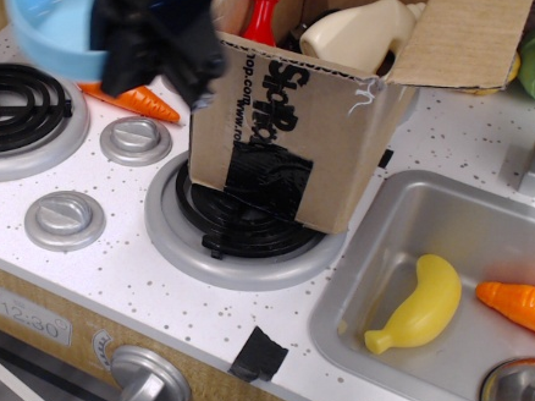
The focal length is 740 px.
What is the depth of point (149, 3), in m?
0.292
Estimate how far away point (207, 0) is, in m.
0.307
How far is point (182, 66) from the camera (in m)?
0.311
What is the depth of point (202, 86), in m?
0.303
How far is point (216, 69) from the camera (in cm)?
29.2
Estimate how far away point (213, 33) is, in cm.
30.0
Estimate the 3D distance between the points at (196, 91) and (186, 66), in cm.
1.3
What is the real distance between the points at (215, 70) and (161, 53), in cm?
3.1
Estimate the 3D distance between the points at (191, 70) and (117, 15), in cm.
4.2
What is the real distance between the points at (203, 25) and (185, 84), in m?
0.025
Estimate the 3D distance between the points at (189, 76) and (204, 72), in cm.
2.0
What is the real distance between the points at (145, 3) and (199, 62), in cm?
3.2
